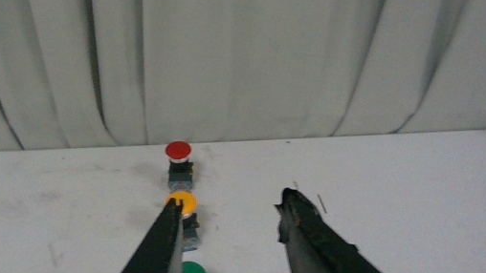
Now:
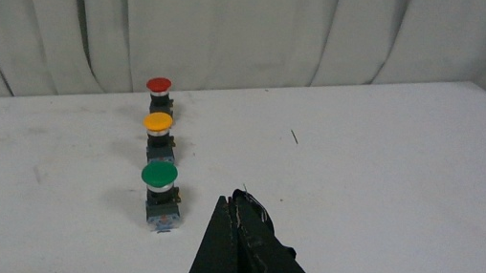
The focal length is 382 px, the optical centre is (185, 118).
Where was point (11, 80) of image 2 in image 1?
[21, 134]
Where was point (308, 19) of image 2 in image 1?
[334, 73]
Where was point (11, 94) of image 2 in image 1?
[22, 148]
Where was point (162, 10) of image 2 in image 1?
[180, 67]
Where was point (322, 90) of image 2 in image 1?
[347, 141]
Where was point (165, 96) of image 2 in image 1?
[185, 162]
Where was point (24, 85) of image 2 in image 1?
[34, 139]
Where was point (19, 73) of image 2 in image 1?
[29, 129]
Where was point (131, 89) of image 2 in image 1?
[146, 142]
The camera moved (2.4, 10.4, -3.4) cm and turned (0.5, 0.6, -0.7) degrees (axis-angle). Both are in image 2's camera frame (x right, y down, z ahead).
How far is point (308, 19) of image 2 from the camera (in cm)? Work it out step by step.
Match in image 1: (334, 73)
Lens distortion: small
Without the rotation = (334, 73) rotated by (-0.5, -0.6, 0.7) degrees = (330, 78)
Parallax in y = 78 − 19 = 59 px
Pixels from centre = 78 − 118 = -40 px
Depth = (focal length × move down − pixels from centre × move ahead) ÷ parallax = (382 × 10.4 − (-40) × (-3.4)) ÷ 59 = (3972.8 − 136) ÷ 59 = 3836.8 ÷ 59 = 65.0 cm
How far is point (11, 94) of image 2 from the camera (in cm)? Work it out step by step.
Match in image 1: (22, 148)
Lens distortion: small
Without the rotation = (22, 148) rotated by (-0.5, -0.6, 0.7) degrees = (17, 149)
Parallax in y = 149 − 94 = 55 px
Pixels from centre = 149 − 118 = 31 px
Depth = (focal length × move down − pixels from centre × move ahead) ÷ parallax = (382 × 10.4 − 31 × (-3.4)) ÷ 55 = (3972.8 − (-105.4)) ÷ 55 = 4078.2 ÷ 55 = 74.1 cm
